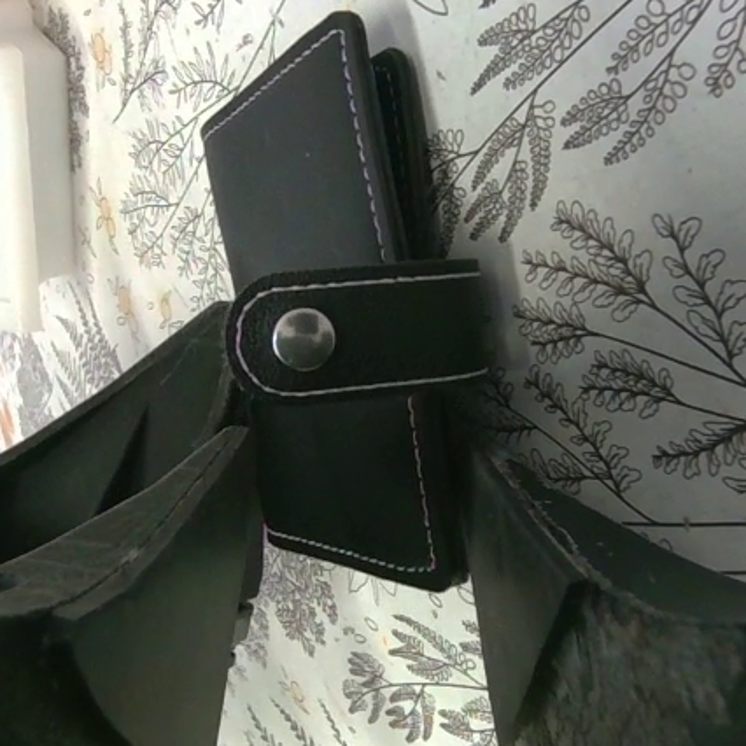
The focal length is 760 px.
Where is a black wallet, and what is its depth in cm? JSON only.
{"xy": [358, 314], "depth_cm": 13.3}
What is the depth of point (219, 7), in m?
0.191
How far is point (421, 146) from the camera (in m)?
0.143
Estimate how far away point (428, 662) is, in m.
0.185
